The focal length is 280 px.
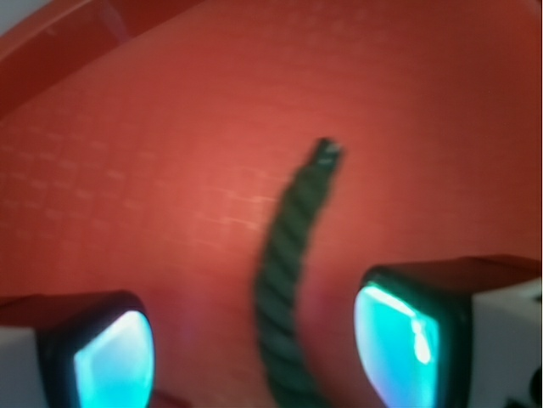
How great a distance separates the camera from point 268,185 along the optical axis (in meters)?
0.094

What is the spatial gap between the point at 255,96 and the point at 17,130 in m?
0.086

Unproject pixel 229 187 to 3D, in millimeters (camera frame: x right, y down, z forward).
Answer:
(-9, -7, 94)

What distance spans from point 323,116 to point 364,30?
0.135 feet

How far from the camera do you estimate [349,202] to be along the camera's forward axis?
94 millimetres

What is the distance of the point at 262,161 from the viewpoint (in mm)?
95

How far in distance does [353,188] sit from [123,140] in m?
0.080

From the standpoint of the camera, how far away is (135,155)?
0.307ft

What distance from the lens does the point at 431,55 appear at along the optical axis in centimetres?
10.4

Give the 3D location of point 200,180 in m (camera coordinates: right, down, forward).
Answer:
(-0.019, -0.009, 0.093)

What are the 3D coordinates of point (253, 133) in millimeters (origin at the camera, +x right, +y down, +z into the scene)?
(-2, -26, 96)

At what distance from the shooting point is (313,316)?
0.089 metres

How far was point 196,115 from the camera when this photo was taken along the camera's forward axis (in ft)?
0.316

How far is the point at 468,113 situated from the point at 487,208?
0.037 meters

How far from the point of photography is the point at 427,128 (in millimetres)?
100

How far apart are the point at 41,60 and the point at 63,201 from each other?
50 mm

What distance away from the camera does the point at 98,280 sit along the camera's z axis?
3.45 inches

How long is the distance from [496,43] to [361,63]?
6.8 cm
